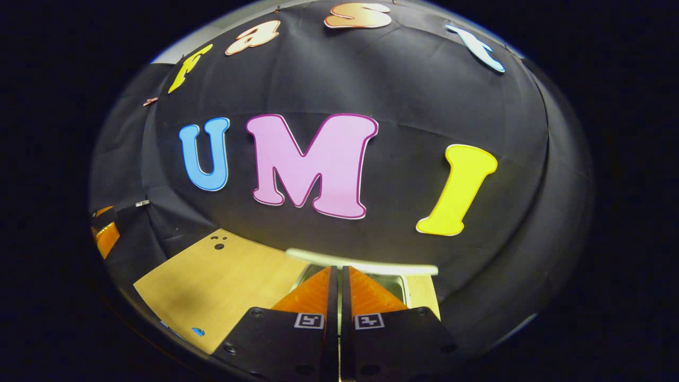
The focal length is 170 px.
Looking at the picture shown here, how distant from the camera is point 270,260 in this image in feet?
2.09

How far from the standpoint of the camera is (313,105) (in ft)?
1.11

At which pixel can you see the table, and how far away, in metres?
[223, 281], 0.455 metres

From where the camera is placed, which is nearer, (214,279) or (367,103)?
(367,103)

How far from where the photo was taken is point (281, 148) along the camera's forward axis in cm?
40.1

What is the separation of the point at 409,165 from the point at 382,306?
0.35 meters

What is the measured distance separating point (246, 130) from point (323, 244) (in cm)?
47.4

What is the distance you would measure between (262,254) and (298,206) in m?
0.39

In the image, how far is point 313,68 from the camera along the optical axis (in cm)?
29.2

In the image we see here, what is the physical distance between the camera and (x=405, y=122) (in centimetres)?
31.8

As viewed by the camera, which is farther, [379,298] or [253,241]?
[253,241]

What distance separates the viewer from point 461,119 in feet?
0.91

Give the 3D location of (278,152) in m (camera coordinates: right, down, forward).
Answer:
(-0.159, -0.130, 0.409)

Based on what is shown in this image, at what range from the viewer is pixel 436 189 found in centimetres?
36.9

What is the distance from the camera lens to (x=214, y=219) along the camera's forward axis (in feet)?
2.29

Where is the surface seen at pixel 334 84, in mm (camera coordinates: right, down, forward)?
(-11, -290, 306)

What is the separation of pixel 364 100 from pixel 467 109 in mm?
251

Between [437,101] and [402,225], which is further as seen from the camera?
[402,225]
